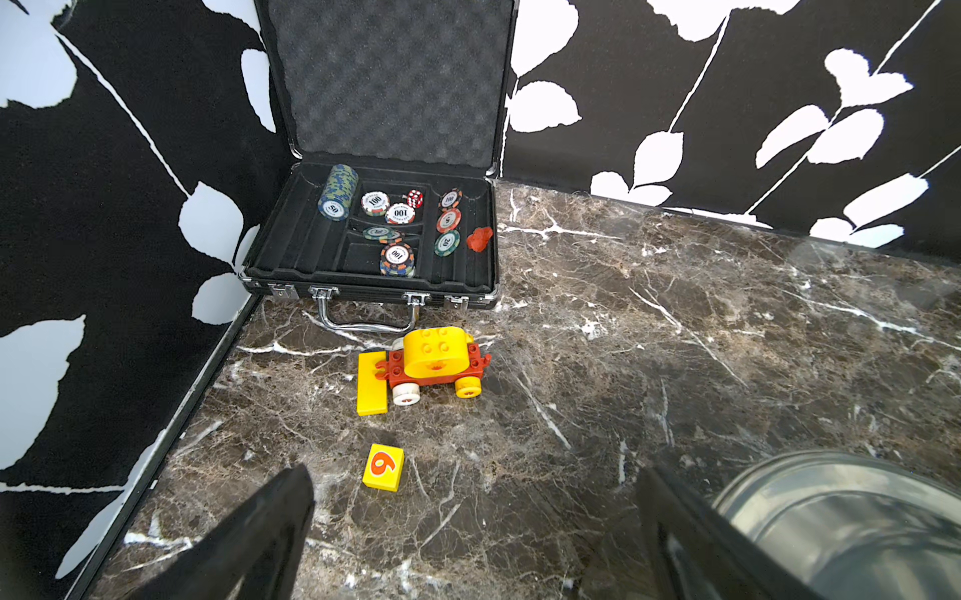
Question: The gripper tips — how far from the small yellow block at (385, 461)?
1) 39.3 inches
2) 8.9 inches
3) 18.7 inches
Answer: 2) 8.9 inches

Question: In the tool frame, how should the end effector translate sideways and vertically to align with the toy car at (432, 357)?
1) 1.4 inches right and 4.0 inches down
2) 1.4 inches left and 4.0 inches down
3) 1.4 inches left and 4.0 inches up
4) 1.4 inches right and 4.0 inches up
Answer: 2) 1.4 inches left and 4.0 inches down

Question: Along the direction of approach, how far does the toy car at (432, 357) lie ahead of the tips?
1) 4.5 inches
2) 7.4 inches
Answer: 2) 7.4 inches

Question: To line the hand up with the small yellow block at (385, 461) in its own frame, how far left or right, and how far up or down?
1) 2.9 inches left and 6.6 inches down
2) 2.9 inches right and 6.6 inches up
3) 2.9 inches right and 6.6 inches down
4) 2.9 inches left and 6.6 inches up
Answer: 1) 2.9 inches left and 6.6 inches down

